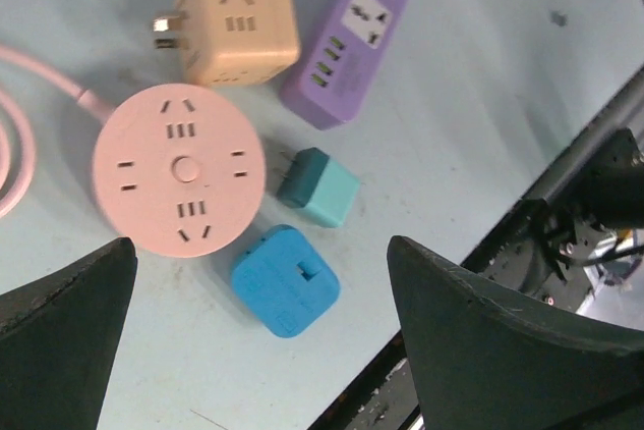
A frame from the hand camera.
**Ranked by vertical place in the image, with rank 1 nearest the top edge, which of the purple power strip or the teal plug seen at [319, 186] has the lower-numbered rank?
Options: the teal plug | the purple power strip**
the purple power strip

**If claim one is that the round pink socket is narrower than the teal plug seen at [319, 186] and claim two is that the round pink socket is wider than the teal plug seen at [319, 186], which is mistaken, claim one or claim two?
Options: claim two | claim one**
claim one

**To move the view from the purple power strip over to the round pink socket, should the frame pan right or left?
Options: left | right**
left

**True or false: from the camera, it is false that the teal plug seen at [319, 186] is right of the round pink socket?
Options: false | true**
false

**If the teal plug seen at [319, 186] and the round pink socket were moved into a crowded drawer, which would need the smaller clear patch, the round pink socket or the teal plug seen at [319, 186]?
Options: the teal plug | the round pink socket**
the teal plug

